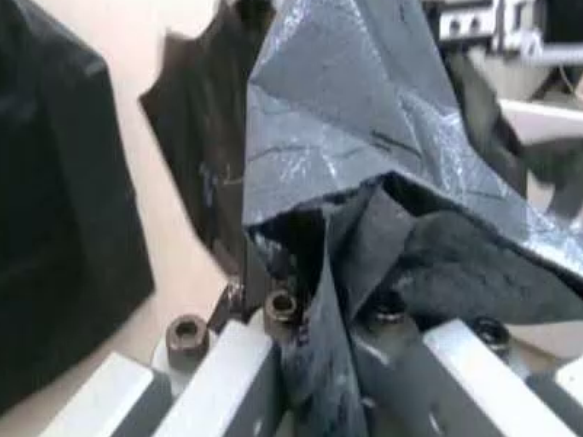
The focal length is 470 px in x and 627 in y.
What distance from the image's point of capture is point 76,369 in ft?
1.870

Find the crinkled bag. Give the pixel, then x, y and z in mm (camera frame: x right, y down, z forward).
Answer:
[367, 112], at (17, -19, 109)

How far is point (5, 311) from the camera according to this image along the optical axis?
0.466m

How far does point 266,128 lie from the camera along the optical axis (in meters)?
0.110

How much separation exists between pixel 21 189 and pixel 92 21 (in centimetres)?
16.6

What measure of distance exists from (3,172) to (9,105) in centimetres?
5.0

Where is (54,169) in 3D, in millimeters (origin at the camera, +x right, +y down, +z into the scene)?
(-252, -39, 482)

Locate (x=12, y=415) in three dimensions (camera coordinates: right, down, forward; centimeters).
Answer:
(-32.1, 17.1, 52.5)

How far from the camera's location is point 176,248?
2.210 feet

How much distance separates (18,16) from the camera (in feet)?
1.412

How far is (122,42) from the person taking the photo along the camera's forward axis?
549 mm

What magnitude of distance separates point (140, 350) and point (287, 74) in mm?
590

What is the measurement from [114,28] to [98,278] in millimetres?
224

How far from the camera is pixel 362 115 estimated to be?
0.357 feet

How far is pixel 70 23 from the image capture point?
496 mm
